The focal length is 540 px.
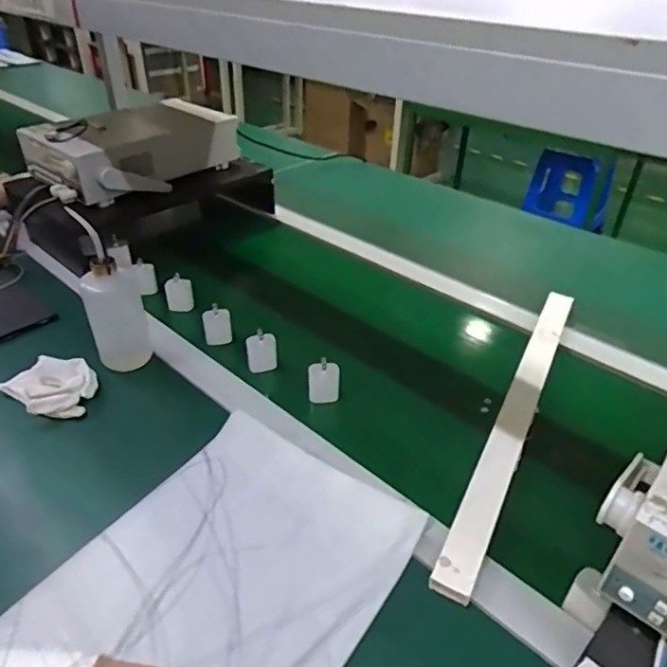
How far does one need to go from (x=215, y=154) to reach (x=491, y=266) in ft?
2.08

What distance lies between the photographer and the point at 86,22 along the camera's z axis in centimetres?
64.5

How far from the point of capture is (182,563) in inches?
21.44

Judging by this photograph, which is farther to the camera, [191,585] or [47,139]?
[47,139]

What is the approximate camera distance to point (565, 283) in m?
1.15

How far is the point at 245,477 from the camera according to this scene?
0.60 metres

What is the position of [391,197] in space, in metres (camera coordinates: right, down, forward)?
(0.139, -0.324, 1.272)

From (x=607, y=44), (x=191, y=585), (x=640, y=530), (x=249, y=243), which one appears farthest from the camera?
(x=249, y=243)

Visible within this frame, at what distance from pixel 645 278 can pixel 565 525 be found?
1.971 ft

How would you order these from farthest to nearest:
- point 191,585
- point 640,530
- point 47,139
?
point 47,139 > point 191,585 > point 640,530

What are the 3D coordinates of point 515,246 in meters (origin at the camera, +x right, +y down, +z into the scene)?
(0.396, -0.188, 1.161)

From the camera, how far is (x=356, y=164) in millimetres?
1384

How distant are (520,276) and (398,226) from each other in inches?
11.83

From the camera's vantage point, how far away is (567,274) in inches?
44.89

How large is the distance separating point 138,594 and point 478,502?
13.94 inches

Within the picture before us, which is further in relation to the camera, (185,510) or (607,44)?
(185,510)

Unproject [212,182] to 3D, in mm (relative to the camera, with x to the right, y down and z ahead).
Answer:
(-243, -304, 1077)

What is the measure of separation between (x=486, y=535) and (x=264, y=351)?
0.39 metres

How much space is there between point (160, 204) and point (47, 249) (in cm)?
23.2

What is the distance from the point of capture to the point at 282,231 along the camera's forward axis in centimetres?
114.0

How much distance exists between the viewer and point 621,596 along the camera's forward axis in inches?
15.08

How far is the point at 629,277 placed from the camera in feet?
3.57

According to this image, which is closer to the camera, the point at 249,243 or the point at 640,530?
the point at 640,530
